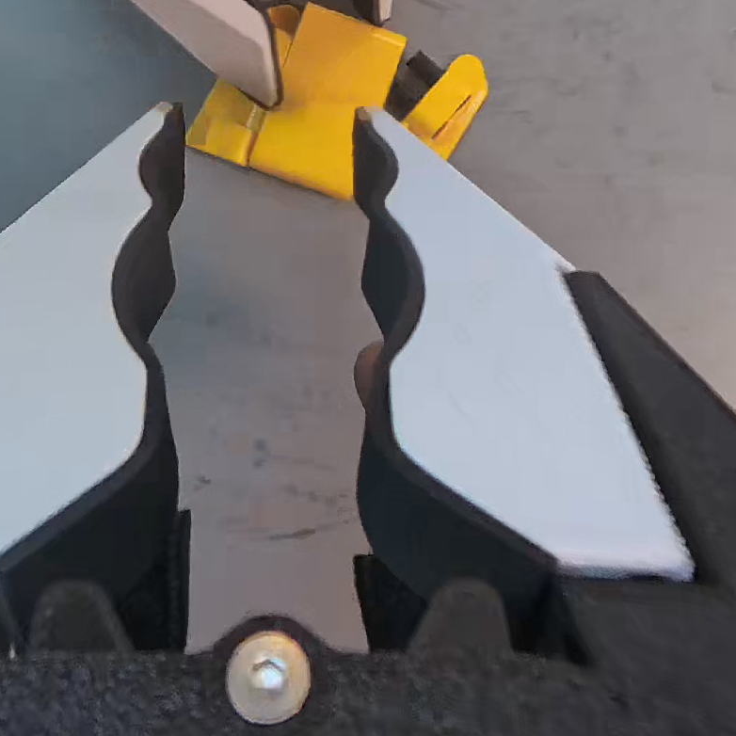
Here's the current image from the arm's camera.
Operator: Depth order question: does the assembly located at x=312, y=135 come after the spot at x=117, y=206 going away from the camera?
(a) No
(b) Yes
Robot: b
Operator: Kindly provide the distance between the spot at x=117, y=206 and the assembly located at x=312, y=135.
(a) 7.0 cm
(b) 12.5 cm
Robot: a
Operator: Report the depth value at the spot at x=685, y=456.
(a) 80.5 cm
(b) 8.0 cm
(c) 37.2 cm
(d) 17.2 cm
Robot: b
